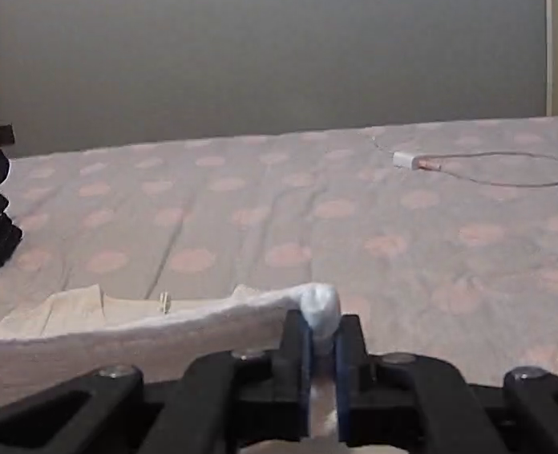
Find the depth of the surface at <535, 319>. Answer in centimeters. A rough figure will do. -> about 69 centimeters
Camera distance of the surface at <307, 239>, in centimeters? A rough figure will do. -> about 97 centimeters
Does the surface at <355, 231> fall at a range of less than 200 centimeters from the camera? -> yes
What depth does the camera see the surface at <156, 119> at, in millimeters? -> about 2341 millimeters
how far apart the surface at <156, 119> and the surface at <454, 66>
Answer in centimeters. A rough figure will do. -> about 118 centimeters
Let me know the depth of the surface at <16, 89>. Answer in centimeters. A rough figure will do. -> about 234 centimeters
